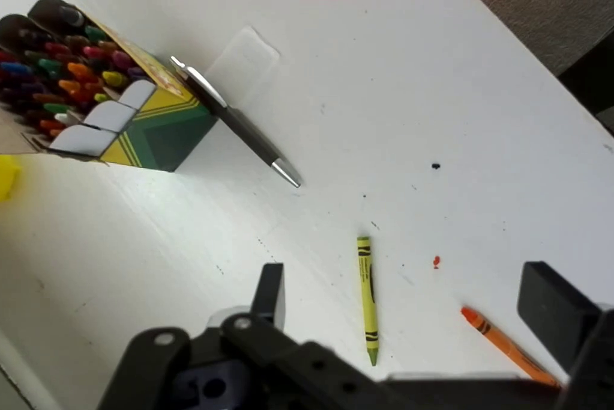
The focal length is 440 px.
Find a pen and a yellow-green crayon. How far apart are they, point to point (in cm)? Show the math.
Pen: at (237, 130), depth ≈ 31.6 cm
Yellow-green crayon: at (368, 297), depth ≈ 30.6 cm
Gap in the image plane ≈ 15.1 cm
Depth gap = 31.6 − 30.6 = 1.0 cm
Straight-line distance = √(gap in the image plane² + depth gap²) = √(15.1² + 1.0²) = 15.1 cm
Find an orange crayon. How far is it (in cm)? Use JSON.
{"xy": [508, 346], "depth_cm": 29.4}
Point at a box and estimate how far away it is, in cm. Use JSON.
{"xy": [165, 134], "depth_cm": 28.7}
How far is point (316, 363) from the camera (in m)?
0.09
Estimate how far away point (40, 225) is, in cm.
35.4
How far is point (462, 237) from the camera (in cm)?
30.2
